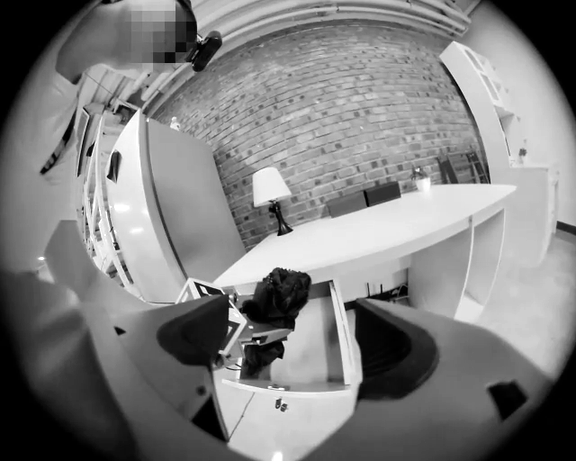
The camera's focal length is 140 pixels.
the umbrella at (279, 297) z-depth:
0.206 metres.
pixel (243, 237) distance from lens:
0.972 metres.
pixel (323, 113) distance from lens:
0.690 metres.
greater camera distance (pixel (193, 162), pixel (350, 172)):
Pixel (350, 172).
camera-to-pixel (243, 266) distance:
0.448 metres.
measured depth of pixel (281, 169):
0.818 metres.
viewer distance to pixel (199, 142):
0.683 metres.
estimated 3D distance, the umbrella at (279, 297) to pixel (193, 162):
0.807 metres.
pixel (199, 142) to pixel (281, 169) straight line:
0.565 metres.
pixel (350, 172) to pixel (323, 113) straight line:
0.419 metres.
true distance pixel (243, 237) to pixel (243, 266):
0.559 metres.
